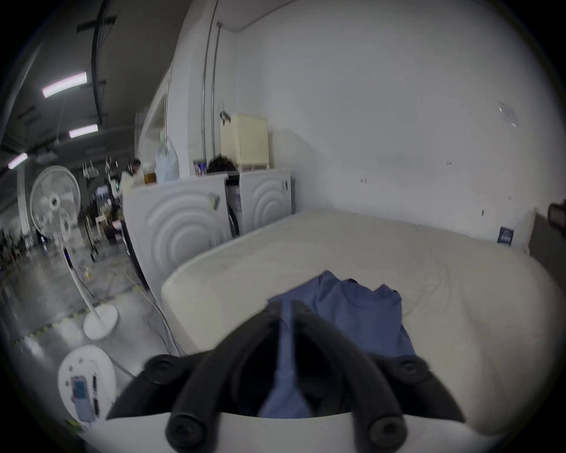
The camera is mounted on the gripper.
Need depth of the spot at <314, 163> from the camera. No need to be exact.
Answer: The distance between the lens and the spot at <314, 163> is 137 cm.
Need depth of the spot at <420, 262> from the camera. No need to be exact.
Answer: The distance between the lens and the spot at <420, 262> is 51 cm.
Need depth of the spot at <384, 346> from the camera. No need to be exact.
Answer: The distance between the lens and the spot at <384, 346> is 25 cm.
